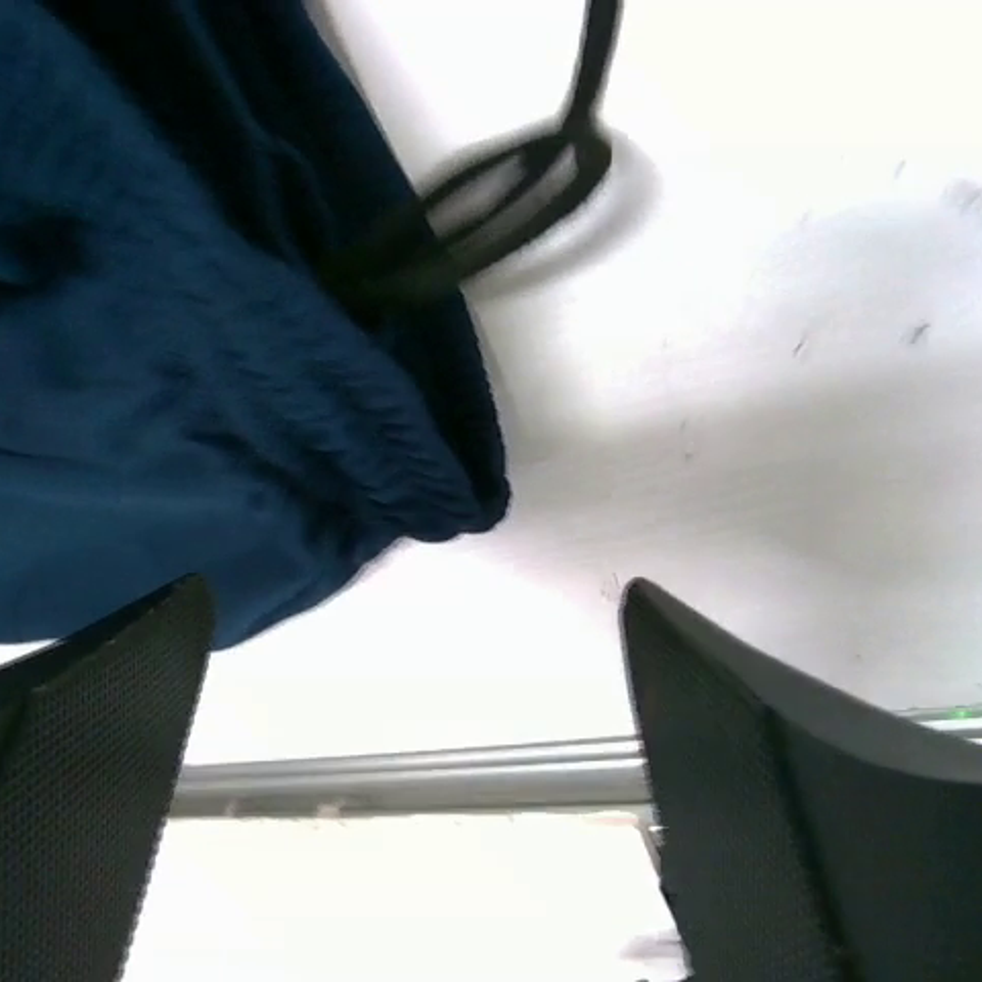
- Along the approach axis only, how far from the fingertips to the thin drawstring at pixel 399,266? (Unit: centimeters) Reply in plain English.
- The axial distance from the jaws to the thin drawstring at pixel 399,266 is 7.1 cm.
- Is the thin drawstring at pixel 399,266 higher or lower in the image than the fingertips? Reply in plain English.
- In the image, the thin drawstring at pixel 399,266 appears higher than the fingertips.
